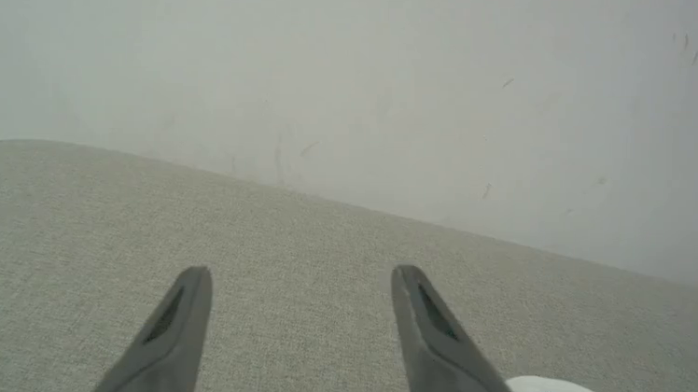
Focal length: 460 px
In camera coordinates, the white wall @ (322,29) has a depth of 507 mm.
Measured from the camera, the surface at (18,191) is 327 mm away.
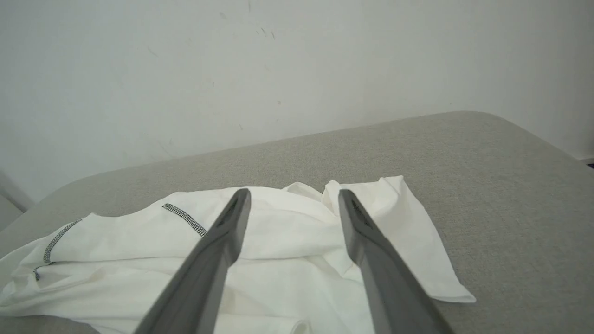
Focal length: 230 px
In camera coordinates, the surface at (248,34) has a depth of 507 mm.
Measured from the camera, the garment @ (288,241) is 214 mm away.
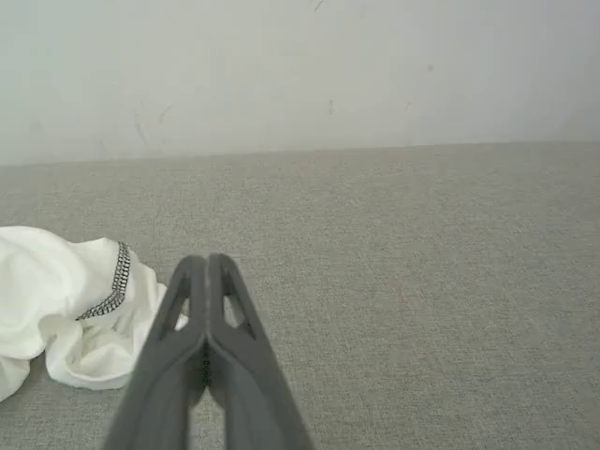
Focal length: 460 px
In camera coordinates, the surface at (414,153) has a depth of 493 mm.
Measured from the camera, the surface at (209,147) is 648 mm away.
